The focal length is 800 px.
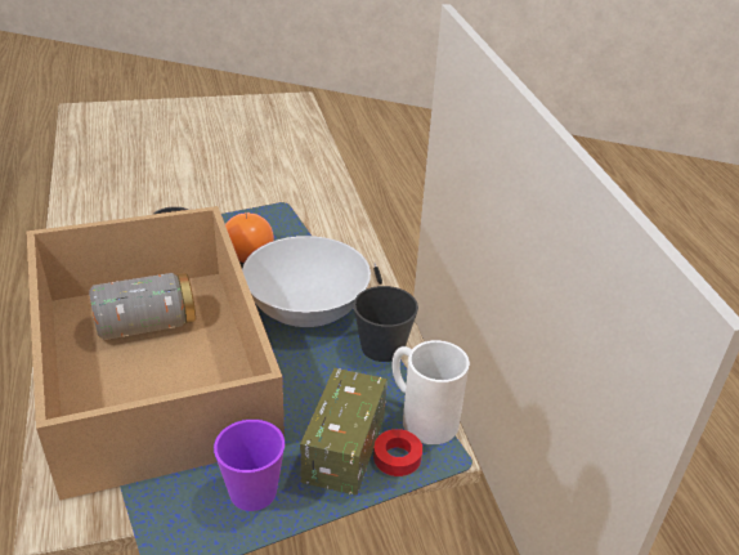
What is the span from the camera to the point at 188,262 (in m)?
1.234

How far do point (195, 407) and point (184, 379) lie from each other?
7.10 inches

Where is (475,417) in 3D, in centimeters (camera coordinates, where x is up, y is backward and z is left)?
(-33.5, -187.6, -25.3)

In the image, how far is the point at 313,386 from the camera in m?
1.077

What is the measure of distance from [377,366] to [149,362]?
0.310 m

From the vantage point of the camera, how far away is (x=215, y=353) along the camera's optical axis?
111.8 cm

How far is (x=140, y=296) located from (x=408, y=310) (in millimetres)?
366

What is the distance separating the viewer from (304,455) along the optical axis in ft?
3.001

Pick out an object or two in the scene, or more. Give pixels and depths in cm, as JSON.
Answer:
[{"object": "box", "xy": [343, 432], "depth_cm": 92.1}, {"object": "bowl", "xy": [305, 280], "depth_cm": 124.9}, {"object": "jar", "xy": [142, 305], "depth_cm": 109.9}, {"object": "mug", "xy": [430, 397], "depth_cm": 95.3}]

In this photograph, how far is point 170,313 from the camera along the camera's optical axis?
1.113 metres

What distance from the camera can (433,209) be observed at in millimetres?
2022

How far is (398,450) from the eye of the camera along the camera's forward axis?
993 millimetres

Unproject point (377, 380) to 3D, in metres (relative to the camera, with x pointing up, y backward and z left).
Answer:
(-0.129, -0.991, -0.011)

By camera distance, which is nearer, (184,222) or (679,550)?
(184,222)

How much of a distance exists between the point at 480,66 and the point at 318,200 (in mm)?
450

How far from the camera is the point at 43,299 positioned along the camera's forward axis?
3.518 feet

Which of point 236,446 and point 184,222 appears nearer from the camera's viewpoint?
point 236,446
